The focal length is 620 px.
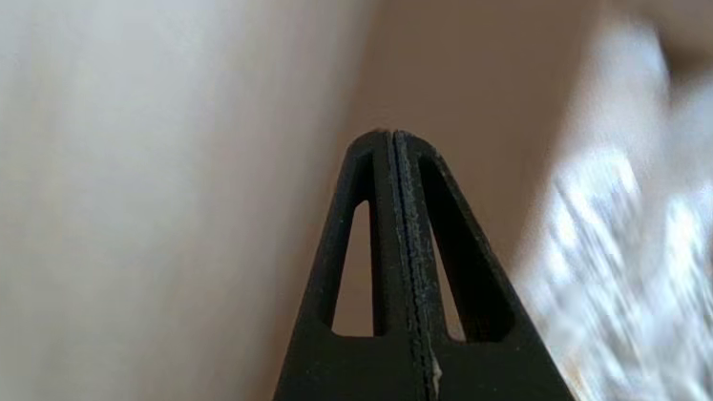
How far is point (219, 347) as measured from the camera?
287 mm

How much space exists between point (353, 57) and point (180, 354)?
6.09 inches

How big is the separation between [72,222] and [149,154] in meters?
0.039

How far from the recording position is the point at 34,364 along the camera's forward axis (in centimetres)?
24.2

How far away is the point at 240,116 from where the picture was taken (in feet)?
0.857

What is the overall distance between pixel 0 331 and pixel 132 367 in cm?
5.6

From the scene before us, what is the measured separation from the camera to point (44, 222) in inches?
9.06

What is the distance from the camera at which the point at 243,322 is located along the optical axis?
0.292m

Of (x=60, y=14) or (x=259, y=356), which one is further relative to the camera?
(x=259, y=356)

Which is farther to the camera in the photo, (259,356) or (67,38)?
(259,356)

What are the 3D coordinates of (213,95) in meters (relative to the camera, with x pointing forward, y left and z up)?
(0.252, 0.059, 0.043)

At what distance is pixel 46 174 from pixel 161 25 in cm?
7.1

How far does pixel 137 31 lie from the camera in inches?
9.00

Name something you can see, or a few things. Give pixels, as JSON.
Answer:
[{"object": "shoes", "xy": [641, 284]}]

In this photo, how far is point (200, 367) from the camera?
28.5cm

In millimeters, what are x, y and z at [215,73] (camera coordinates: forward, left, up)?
(250, 58, 52)

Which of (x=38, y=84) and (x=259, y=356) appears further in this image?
(x=259, y=356)

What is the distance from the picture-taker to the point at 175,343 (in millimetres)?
274
